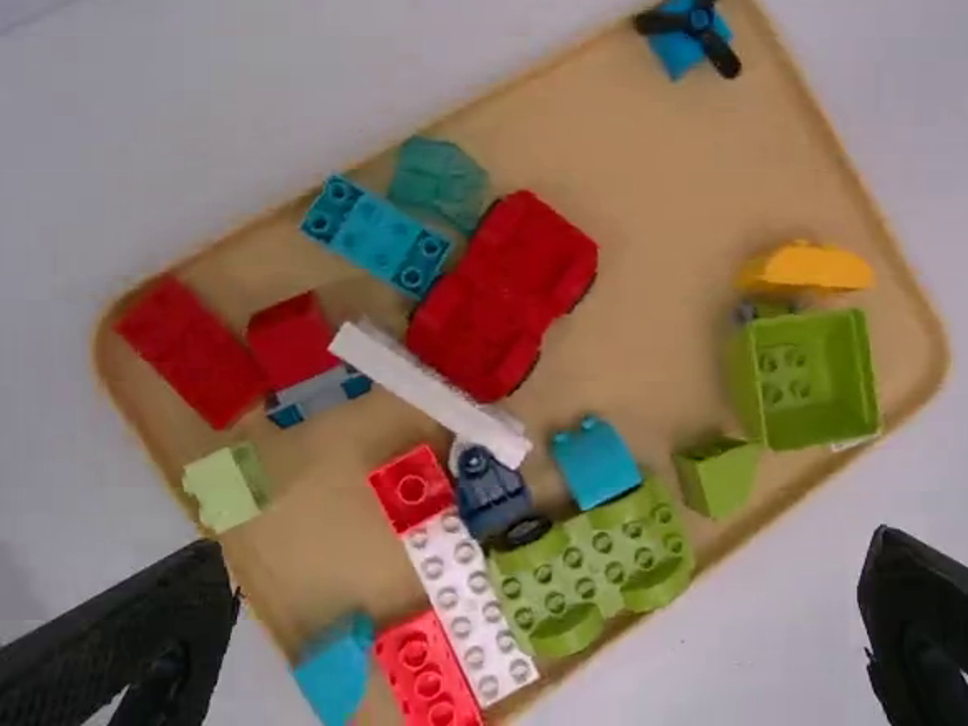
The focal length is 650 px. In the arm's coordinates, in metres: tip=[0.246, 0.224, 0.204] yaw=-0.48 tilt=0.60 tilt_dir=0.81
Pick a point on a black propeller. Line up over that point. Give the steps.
Black propeller: pixel (711, 42)
Spot straight below the gripper: (462, 461)
Error right in the picture ~ 0.127 m
Error up in the picture ~ 0.211 m
Picture right, in the arm's axes = (cos(yaw), sin(yaw)) = (cos(-0.48), sin(-0.48)) = (0.887, -0.462)
Picture up, in the arm's axes = (-sin(yaw), cos(yaw)) = (0.462, 0.887)
Move = error right * picture right + error up * picture up = 0.127 * (0.887, -0.462) + 0.211 * (0.462, 0.887) = (0.210, 0.128) m
Target = tip + move = (0.246, 0.224) + (0.210, 0.128) = (0.456, 0.352) m
Length of the move = sqrt(0.210**2 + 0.128**2) = 0.246 m
Lined up before moving (within 0.02 m)? 0.246 >= 0.02, so no
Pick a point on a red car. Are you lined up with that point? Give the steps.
Red car: pixel (501, 294)
Spot straight below the gripper: (462, 461)
Error right in the picture ~ 0.018 m
Error up in the picture ~ 0.077 m
Picture right, in the arm's axes = (cos(yaw), sin(yaw)) = (cos(-0.48), sin(-0.48)) = (0.887, -0.462)
Picture up, in the arm's axes = (-sin(yaw), cos(yaw)) = (0.462, 0.887)
Move = error right * picture right + error up * picture up = 0.018 * (0.887, -0.462) + 0.077 * (0.462, 0.887) = (0.052, 0.060) m
Target = tip + move = (0.246, 0.224) + (0.052, 0.060) = (0.298, 0.284) m
Length of the move = sqrt(0.052**2 + 0.060**2) = 0.079 m
Lined up (within 0.02 m)? 0.079 >= 0.02, so no
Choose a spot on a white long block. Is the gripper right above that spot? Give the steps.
White long block: pixel (426, 390)
Spot straight below the gripper: (462, 461)
Error right in the picture ~ -0.017 m
Error up in the picture ~ 0.032 m
Picture right, in the arm's axes = (cos(yaw), sin(yaw)) = (cos(-0.48), sin(-0.48)) = (0.887, -0.462)
Picture up, in the arm's axes = (-sin(yaw), cos(yaw)) = (0.462, 0.887)
Move = error right * picture right + error up * picture up = -0.017 * (0.887, -0.462) + 0.032 * (0.462, 0.887) = (0.000, 0.036) m
Target = tip + move = (0.246, 0.224) + (0.000, 0.036) = (0.246, 0.260) m
Length of the move = sqrt(0.000**2 + 0.036**2) = 0.036 m
Lined up (within 0.02 m)? 0.036 >= 0.02, so no
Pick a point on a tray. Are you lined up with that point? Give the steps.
Tray: pixel (663, 178)
Spot straight below the gripper: (462, 461)
Error right in the picture ~ 0.109 m
Error up in the picture ~ 0.147 m
Picture right, in the arm's axes = (cos(yaw), sin(yaw)) = (cos(-0.48), sin(-0.48)) = (0.887, -0.462)
Picture up, in the arm's axes = (-sin(yaw), cos(yaw)) = (0.462, 0.887)
Move = error right * picture right + error up * picture up = 0.109 * (0.887, -0.462) + 0.147 * (0.462, 0.887) = (0.165, 0.080) m
Target = tip + move = (0.246, 0.224) + (0.165, 0.080) = (0.411, 0.304) m
Length of the move = sqrt(0.165**2 + 0.080**2) = 0.183 m
Lined up (within 0.02 m)? 0.183 >= 0.02, so no
